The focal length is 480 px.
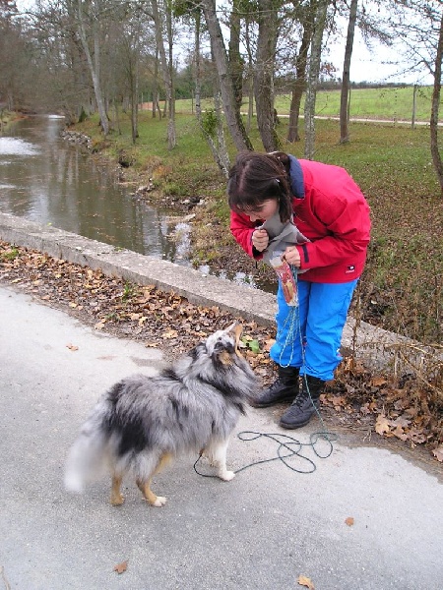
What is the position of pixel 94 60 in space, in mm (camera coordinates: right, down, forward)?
(-8604, -15970, 32781)

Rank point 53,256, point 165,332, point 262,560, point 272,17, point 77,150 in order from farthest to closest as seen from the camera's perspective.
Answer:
point 77,150, point 272,17, point 53,256, point 165,332, point 262,560

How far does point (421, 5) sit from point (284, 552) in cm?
978

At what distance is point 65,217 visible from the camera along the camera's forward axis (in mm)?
14789

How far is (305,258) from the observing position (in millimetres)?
3248

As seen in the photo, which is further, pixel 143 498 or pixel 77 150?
pixel 77 150

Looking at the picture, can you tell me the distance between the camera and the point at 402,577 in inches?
101

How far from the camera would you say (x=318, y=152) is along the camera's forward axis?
60.7 ft

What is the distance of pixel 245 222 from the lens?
11.7 ft

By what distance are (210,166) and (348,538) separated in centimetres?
1766

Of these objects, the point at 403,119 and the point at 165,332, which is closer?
the point at 165,332

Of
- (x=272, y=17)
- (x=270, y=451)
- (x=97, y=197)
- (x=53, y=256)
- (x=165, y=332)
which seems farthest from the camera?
(x=97, y=197)

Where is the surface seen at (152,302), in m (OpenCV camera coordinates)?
(-0.86, 0.09, 6.00)

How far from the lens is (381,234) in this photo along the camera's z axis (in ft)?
30.6

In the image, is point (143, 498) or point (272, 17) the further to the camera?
point (272, 17)

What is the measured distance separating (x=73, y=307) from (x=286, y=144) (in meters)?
16.3

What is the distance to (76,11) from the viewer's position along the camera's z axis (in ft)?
101

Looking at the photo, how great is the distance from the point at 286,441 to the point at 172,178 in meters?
16.1

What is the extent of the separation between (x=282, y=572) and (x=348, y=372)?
6.72 feet

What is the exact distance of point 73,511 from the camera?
2982 mm

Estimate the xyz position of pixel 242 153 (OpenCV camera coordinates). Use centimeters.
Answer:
(13, -88, 299)

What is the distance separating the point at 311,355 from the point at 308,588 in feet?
5.38

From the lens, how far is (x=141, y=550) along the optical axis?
2.73 meters
